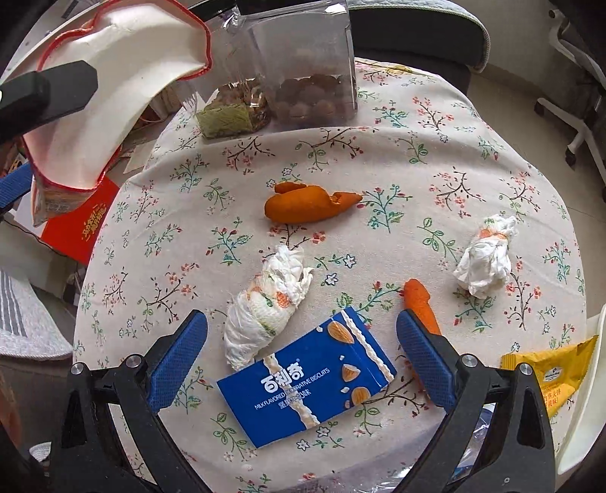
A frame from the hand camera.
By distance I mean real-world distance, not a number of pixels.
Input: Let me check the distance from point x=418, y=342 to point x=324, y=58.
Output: 213 millimeters
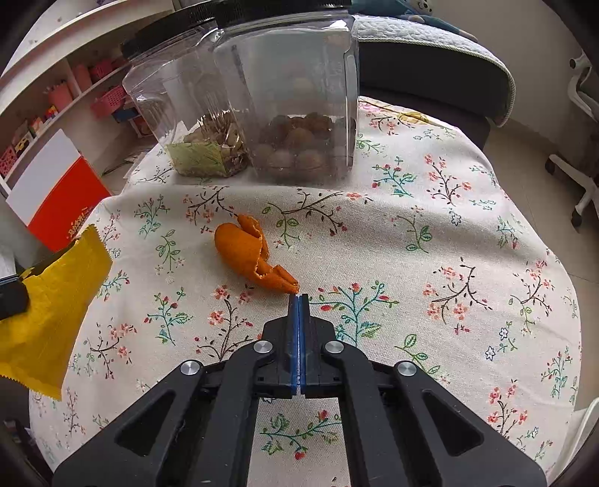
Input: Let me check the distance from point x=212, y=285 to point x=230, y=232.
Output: 39 millimeters
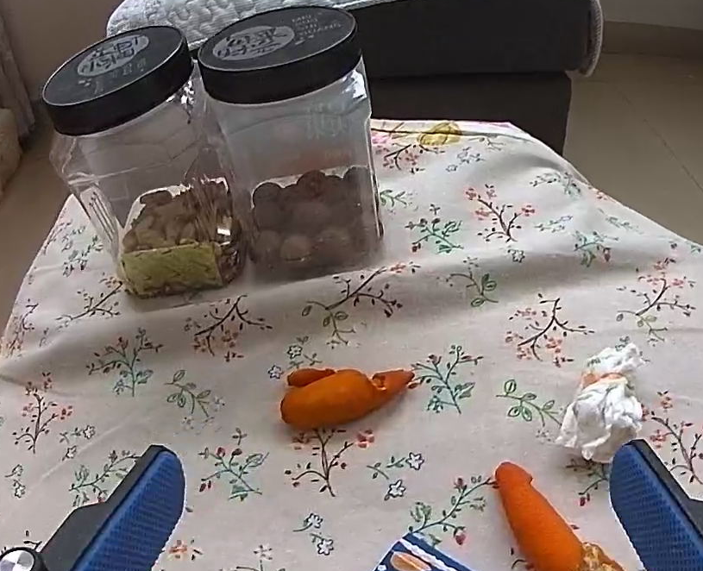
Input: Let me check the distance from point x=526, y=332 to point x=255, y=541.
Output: 195 millimeters
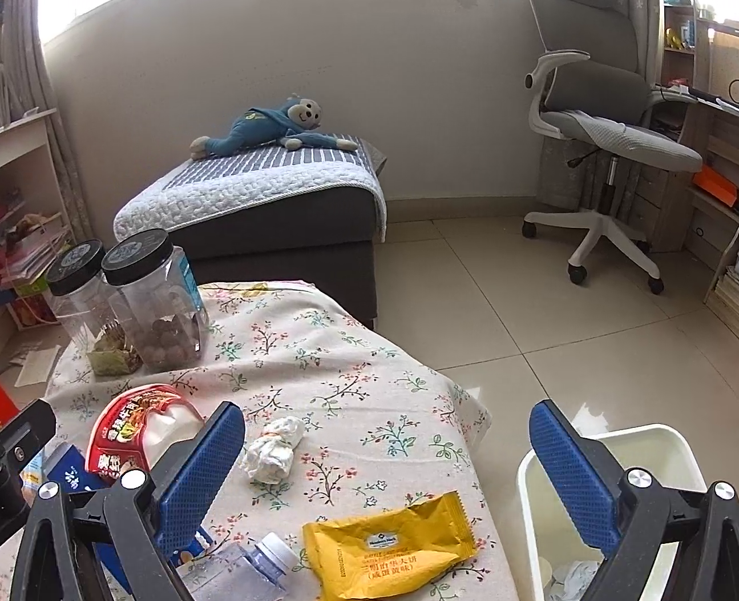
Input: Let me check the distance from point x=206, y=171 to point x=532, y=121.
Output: 1021 millimeters
